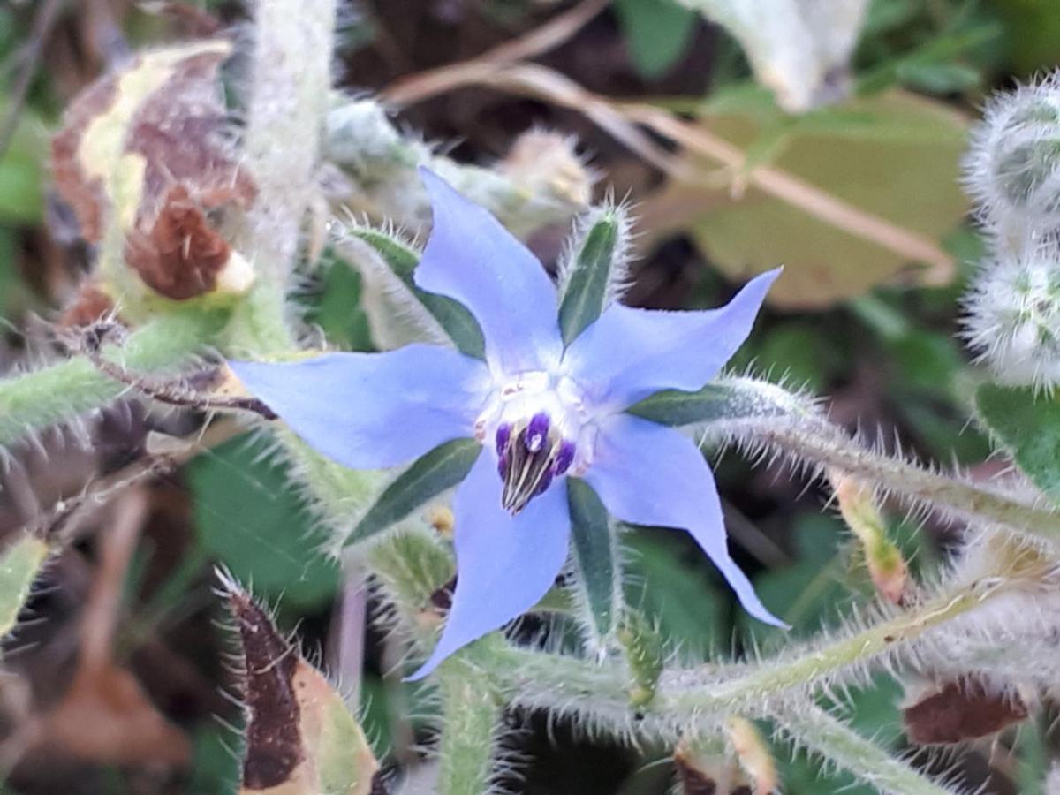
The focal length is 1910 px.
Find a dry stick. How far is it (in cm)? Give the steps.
Location: (698, 143)
Endpoints: (435, 75), (952, 258)
Size in pixels = √((952 − 435)² + (258 − 75)²) = 548 px
Real size ≈ 3.4 cm
Distance from the camera = focal length × real size ÷ size in pixels = 1910 × 3.4 ÷ 548 = 11.9 cm
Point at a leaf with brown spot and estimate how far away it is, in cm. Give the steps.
Location: (155, 174)
Endpoints: (147, 53), (166, 297)
Size in pixels = √((166 − 147)² + (297 − 53)²) = 245 px
Real size ≈ 1.3 cm
Distance from the camera = focal length × real size ÷ size in pixels = 1910 × 1.3 ÷ 245 = 10.1 cm
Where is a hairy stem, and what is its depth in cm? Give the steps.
Location: (717, 679)
Endpoints: (514, 700), (1010, 582)
Size in pixels = √((1010 − 514)² + (700 − 582)²) = 510 px
Real size ≈ 2.3 cm
Distance from the camera = focal length × real size ÷ size in pixels = 1910 × 2.3 ÷ 510 = 8.6 cm
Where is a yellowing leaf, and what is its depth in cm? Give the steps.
Location: (838, 200)
Endpoints: (647, 213), (956, 171)
Size in pixels = √((956 − 647)² + (213 − 171)²) = 312 px
Real size ≈ 1.9 cm
Distance from the camera = focal length × real size ÷ size in pixels = 1910 × 1.9 ÷ 312 = 11.6 cm
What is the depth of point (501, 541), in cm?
7.8
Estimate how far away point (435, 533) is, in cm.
9.0
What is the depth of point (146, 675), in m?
0.118
